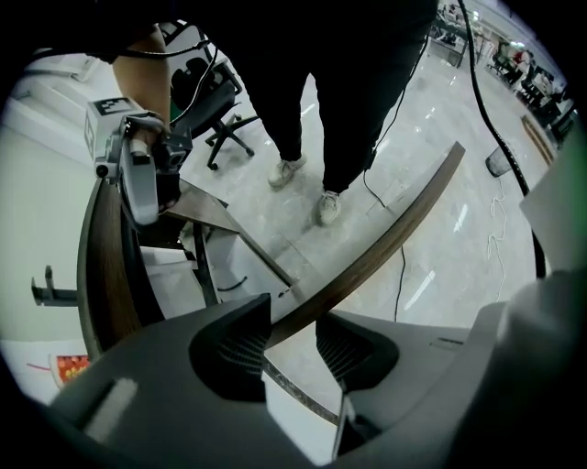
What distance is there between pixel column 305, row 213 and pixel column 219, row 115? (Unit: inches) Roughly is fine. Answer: 31 in.
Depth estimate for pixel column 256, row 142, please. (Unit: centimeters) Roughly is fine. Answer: 99 cm.
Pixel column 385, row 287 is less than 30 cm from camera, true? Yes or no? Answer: No.
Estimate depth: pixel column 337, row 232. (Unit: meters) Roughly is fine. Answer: 0.73 m.
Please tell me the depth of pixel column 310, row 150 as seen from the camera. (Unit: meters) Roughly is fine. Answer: 0.85 m.
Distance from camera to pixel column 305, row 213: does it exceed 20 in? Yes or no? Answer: Yes.
